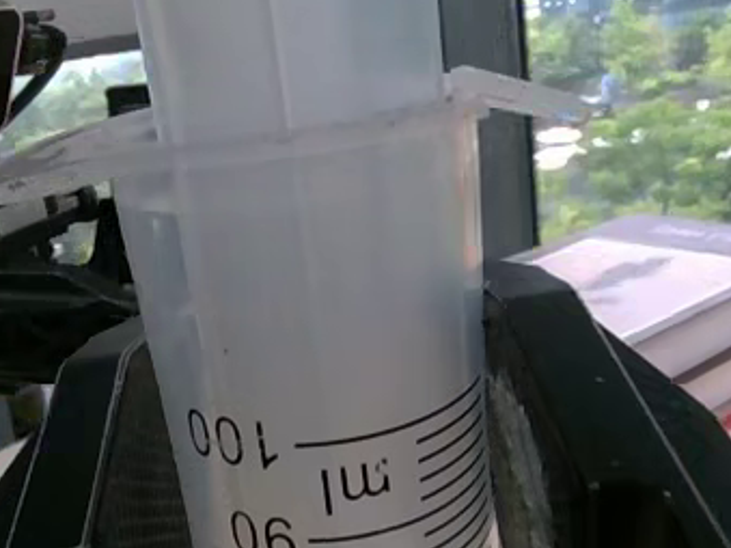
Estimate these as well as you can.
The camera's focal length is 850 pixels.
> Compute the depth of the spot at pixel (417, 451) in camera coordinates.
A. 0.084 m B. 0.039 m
A
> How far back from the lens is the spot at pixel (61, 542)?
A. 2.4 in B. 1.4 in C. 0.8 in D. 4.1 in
A
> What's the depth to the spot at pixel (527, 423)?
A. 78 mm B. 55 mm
A
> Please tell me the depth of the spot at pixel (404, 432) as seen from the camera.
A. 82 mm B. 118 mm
A
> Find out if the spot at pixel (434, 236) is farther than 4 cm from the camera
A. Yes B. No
A
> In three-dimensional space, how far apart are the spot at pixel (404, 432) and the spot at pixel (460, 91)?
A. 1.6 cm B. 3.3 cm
B
